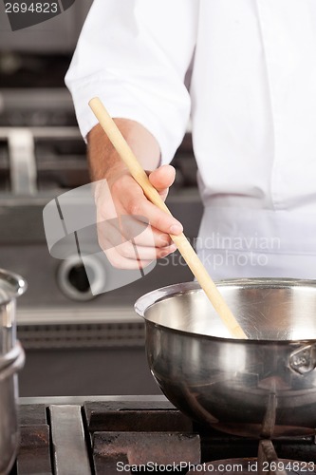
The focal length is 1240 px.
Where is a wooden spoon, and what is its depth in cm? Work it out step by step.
Location: (161, 204)
Endpoints: (93, 98), (241, 337)
Apparent size = √((241 - 93)² + (337 - 98)²) = 281 px
Actual size ≈ 29.0 cm
Depth = focal length × actual size / apparent size = 1240 × 29.0 / 281 = 128.0 cm
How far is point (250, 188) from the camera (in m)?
1.642
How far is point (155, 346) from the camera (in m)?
1.224
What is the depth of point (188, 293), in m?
1.352
